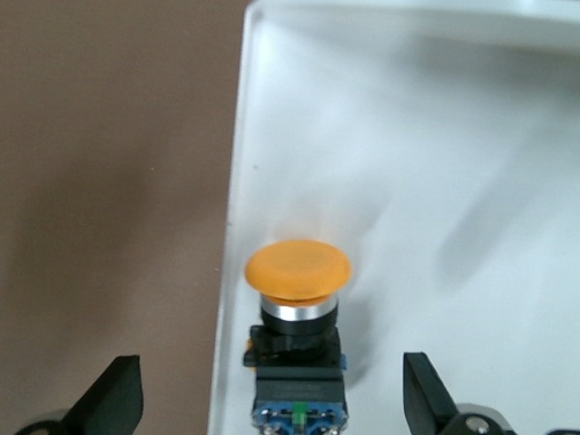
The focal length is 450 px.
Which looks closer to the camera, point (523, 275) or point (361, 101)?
point (361, 101)

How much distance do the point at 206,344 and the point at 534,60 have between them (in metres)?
0.386

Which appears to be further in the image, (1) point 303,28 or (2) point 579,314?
(2) point 579,314

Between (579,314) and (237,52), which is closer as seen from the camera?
(579,314)

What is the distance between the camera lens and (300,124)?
17.7 centimetres

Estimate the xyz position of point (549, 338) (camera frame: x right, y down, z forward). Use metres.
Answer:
(0.121, 0.056, 0.204)

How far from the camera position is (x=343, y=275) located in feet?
0.553

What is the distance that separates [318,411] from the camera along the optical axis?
169mm

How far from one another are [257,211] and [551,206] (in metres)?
0.126

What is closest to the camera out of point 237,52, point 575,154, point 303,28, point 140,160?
point 303,28

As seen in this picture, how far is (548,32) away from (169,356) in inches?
17.01

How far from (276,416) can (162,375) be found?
330 millimetres

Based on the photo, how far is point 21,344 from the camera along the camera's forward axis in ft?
1.514

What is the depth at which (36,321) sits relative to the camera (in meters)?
0.452

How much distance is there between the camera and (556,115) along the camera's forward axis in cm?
17.4

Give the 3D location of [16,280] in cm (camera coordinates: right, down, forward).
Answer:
(-26.5, 6.1, 43.9)

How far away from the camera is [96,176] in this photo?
401mm

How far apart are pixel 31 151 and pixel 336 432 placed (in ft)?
1.196

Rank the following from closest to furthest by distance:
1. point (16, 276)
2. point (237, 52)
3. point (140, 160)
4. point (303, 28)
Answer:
1. point (303, 28)
2. point (237, 52)
3. point (140, 160)
4. point (16, 276)

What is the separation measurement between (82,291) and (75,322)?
0.119ft

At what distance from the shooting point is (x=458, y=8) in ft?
0.363

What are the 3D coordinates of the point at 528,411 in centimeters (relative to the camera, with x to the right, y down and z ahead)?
(11.6, 9.4, 21.5)

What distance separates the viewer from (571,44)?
0.135 m
